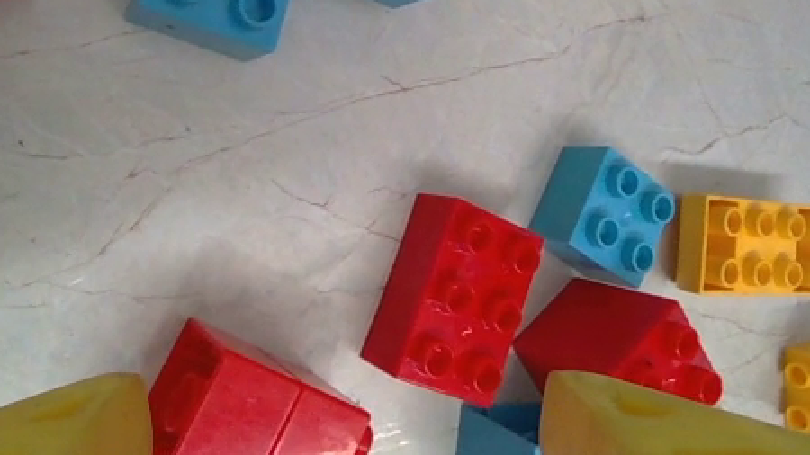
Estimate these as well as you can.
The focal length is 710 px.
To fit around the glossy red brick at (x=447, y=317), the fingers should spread 36 millimetres.
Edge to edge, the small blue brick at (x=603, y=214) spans 37 millimetres.
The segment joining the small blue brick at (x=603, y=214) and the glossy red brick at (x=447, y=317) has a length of 58 millimetres.
